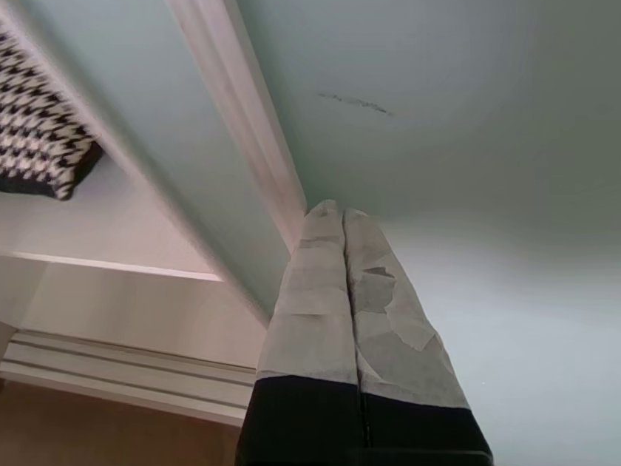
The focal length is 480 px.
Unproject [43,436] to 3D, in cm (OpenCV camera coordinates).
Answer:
(-56.3, 42.6, 96.0)

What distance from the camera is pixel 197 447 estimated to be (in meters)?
0.91

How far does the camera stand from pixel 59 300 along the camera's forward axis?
40.23 inches

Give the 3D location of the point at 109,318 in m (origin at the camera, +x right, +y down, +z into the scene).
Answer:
(-0.425, 0.180, 0.983)

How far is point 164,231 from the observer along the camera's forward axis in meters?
0.51

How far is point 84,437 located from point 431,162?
103.9cm

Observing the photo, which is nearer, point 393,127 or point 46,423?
point 393,127

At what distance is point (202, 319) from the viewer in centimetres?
94.9

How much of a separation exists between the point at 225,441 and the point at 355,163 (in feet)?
2.87

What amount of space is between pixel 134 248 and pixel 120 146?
0.35 meters

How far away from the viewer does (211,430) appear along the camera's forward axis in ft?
3.02

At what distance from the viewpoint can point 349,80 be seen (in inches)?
5.21

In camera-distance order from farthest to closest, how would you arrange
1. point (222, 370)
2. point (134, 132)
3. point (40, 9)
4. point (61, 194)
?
point (222, 370), point (61, 194), point (134, 132), point (40, 9)

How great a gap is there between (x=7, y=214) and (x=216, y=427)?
57.6 centimetres

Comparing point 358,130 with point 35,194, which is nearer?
point 358,130

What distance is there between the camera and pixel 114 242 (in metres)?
0.51

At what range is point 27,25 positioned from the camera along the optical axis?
5.38 inches

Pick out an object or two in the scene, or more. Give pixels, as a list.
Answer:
- sliding wardrobe door [520,199]
